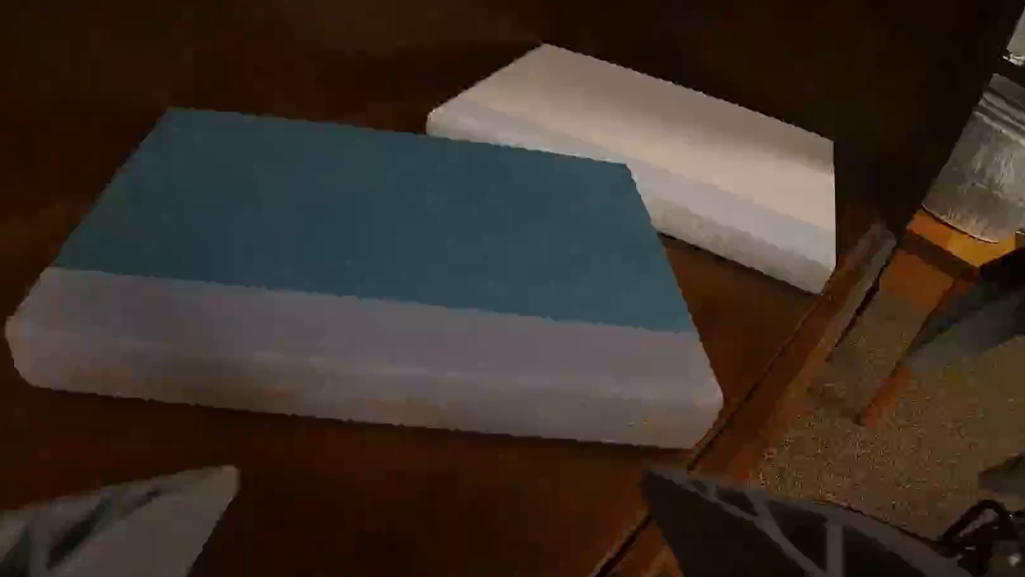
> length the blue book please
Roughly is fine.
approx. 0.24 m
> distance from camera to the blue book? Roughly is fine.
approx. 0.23 m
